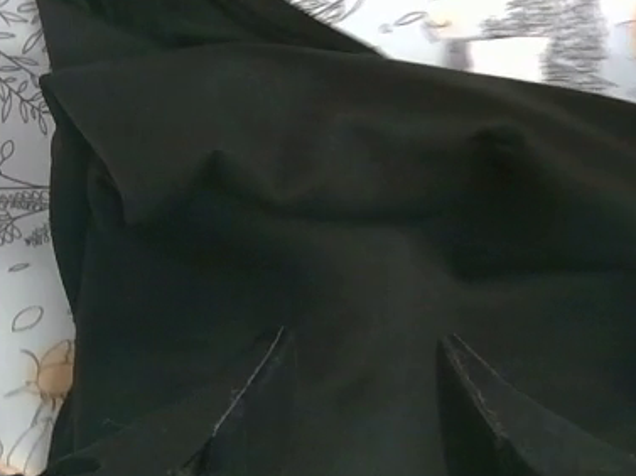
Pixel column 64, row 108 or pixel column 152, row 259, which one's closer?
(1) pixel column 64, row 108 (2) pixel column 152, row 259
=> 1
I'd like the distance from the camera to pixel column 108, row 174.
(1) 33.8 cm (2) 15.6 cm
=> 2
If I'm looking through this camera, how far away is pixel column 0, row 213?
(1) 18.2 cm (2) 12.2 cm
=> 1
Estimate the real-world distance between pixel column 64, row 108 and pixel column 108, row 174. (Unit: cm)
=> 1.7 cm
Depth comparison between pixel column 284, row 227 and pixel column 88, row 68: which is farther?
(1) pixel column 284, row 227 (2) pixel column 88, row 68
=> 1
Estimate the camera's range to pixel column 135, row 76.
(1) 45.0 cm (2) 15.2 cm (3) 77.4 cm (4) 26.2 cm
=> 2
